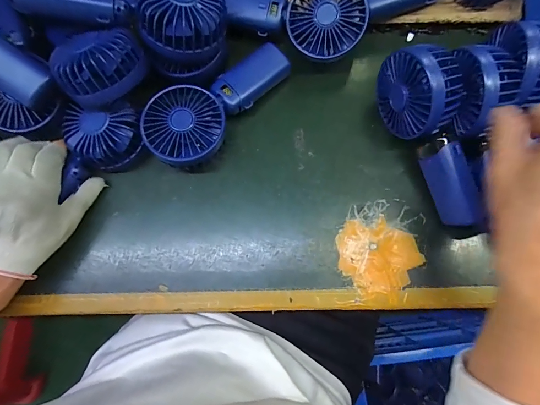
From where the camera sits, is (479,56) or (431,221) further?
(431,221)

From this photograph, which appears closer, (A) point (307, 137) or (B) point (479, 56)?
(B) point (479, 56)

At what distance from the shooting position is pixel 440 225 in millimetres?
338

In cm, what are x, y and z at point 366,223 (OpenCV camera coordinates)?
(10.6, 2.3, 34.1)

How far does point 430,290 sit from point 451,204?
0.298ft

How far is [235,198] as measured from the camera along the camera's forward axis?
0.353 metres

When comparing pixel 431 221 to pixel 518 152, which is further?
pixel 431 221

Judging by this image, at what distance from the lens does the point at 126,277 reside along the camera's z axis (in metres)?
0.334

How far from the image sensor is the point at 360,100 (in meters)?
0.379

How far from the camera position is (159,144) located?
1.047ft

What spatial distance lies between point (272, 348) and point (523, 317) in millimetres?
276

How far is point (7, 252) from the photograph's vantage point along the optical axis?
0.288 meters

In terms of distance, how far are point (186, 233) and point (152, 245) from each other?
39 mm

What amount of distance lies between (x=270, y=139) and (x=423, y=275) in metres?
0.229

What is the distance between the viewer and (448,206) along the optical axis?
313 mm

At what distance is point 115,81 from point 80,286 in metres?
0.218

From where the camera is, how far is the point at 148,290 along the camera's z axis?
331 millimetres

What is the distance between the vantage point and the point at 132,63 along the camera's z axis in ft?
0.998

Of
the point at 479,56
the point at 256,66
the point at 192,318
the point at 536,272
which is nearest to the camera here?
the point at 536,272

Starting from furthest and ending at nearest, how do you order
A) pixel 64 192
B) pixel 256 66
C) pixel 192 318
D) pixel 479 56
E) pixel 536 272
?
pixel 192 318
pixel 256 66
pixel 64 192
pixel 479 56
pixel 536 272

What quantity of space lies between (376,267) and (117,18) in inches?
13.95

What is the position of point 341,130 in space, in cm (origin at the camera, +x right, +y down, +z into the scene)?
(8.4, -8.4, 36.8)

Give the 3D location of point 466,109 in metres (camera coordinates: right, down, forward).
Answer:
(0.190, -0.090, 0.303)
